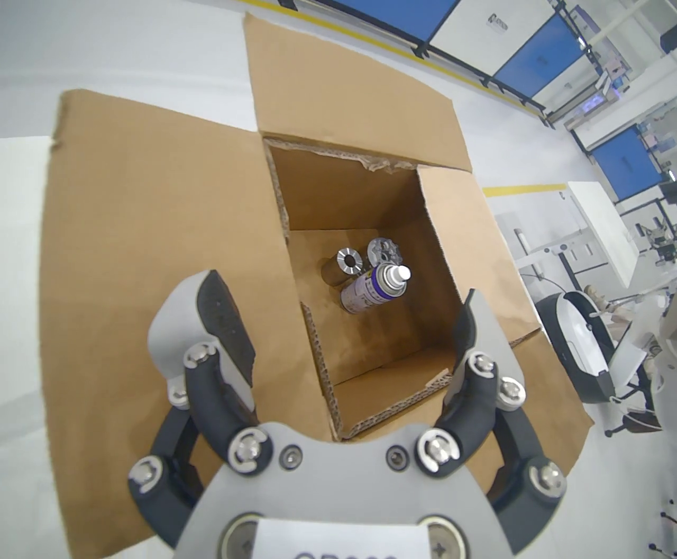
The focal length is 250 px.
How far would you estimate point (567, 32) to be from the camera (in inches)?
112.59

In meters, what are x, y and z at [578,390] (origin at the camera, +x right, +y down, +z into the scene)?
(1.457, 0.691, 1.473)

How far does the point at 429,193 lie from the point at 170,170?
25.8 cm

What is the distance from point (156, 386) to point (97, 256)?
0.075 m

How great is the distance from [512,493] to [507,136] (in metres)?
4.088

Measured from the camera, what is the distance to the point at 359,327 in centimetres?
37.2

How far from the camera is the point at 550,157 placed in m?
3.823

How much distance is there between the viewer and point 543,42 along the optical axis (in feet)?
9.654

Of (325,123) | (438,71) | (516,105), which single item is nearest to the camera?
(325,123)

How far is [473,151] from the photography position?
2.411 meters

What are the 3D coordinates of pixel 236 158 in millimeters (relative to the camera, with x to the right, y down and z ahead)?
(-80, -90, 182)

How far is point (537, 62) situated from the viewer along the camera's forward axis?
3305mm

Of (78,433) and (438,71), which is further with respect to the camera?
(438,71)

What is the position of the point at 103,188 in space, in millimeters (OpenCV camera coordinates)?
(-139, -53, 137)

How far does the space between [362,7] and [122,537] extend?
9.863ft

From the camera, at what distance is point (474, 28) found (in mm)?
2483

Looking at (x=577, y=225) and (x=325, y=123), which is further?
(x=577, y=225)

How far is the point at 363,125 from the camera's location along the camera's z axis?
26.1 centimetres

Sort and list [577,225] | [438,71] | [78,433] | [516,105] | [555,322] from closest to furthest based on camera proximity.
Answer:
[78,433] → [555,322] → [438,71] → [577,225] → [516,105]

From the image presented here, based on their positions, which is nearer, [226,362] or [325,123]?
[226,362]

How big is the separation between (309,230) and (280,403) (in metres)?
0.281

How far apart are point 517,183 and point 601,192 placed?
1153 millimetres

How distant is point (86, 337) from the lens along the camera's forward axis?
4.52 inches
